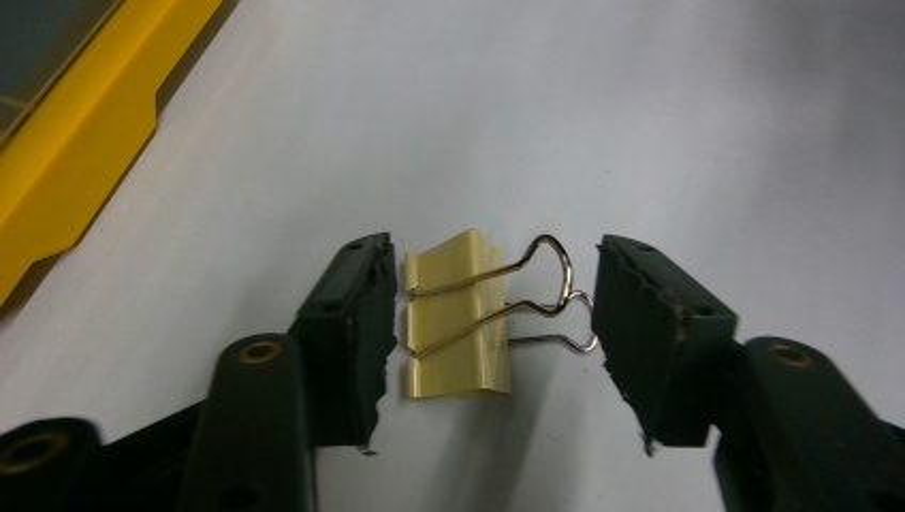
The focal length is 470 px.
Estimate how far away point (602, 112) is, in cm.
16.0
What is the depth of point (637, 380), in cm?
8.3
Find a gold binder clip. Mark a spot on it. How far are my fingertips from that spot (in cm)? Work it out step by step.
Where the fingertips would meet: pixel (491, 287), depth ≈ 11.4 cm
Gold binder clip: pixel (459, 342), depth ≈ 11.7 cm
Ahead = object depth − fingertip depth = 11.7 − 11.4 = 0.3 cm
Right of the fingertips ≈ -0.8 cm
Down from the fingertips ≈ 1.4 cm
Total distance = √(ahead² + right² + down²) = √(0.3² + (-0.8)² + 1.4²) = 1.6 cm
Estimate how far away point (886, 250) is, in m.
0.140
